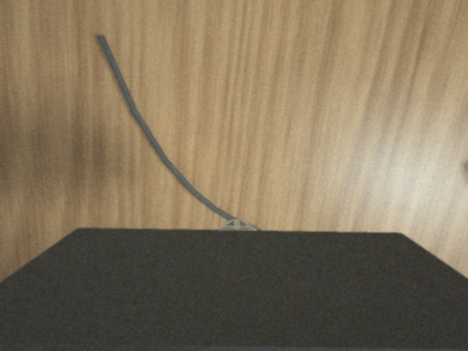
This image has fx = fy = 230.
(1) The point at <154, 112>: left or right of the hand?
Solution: left
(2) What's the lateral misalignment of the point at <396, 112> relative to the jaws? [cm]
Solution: right: 14.7
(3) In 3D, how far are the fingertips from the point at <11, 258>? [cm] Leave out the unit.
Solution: 24.2
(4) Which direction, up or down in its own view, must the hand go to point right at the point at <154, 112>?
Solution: up
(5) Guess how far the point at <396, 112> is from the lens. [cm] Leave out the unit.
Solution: 21.0
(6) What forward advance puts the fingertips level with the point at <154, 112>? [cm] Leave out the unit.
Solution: 8.2
